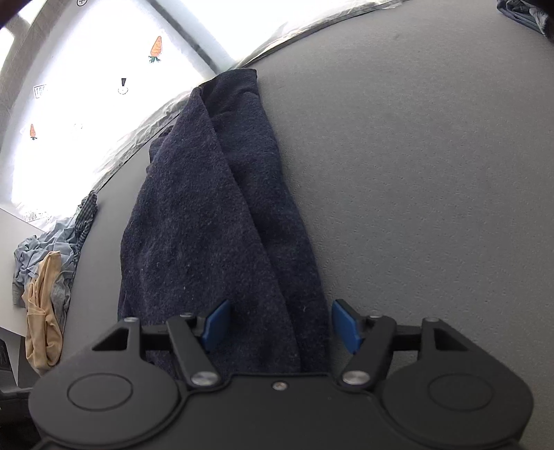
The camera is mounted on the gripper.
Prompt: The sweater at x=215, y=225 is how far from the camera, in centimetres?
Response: 18.9 cm

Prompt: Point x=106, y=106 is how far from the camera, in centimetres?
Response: 48.0 cm

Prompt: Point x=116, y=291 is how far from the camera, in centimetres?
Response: 33.0 cm

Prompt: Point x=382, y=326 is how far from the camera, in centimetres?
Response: 8.6 cm

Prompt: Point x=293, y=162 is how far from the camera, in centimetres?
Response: 24.5 cm

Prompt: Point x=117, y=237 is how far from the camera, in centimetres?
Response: 40.7 cm

